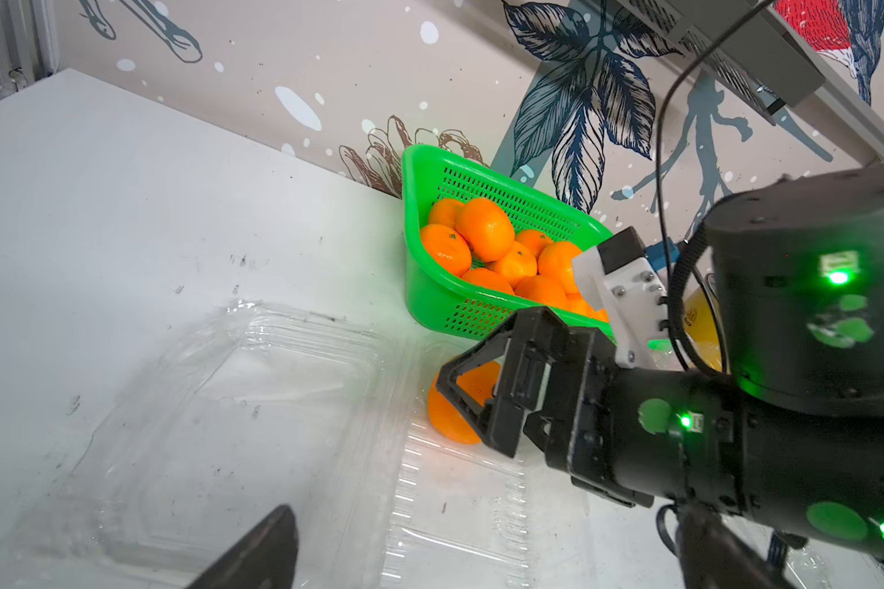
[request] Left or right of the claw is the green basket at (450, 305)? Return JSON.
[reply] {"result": "left"}
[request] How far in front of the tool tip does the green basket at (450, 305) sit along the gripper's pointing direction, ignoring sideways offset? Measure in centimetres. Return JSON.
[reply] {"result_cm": 28.5}
